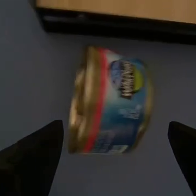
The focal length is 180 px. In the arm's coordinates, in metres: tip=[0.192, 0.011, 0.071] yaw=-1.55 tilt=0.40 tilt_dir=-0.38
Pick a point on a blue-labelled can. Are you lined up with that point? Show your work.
Blue-labelled can: pixel (109, 106)
Spot straight below the gripper: (117, 129)
Gap right in the image ≈ -0.006 m
Gap up in the image ≈ 0.014 m
Image right, in the arm's axes = (cos(yaw), sin(yaw)) = (cos(-1.55), sin(-1.55)) = (0.021, -1.000)
Image up, in the arm's axes = (-sin(yaw), cos(yaw)) = (1.000, 0.021)
Move = gap right × image right + gap up × image up = -0.006 × (0.021, -1.000) + 0.014 × (1.000, 0.021) = (0.014, 0.006) m
New position = tip + move = (0.192, 0.011) + (0.014, 0.006) = (0.206, 0.017) m
Distance to move = √(0.014² + 0.006²) = 0.015 m
Lined up (within 0.02 m)? 0.015 < 0.02, so yes
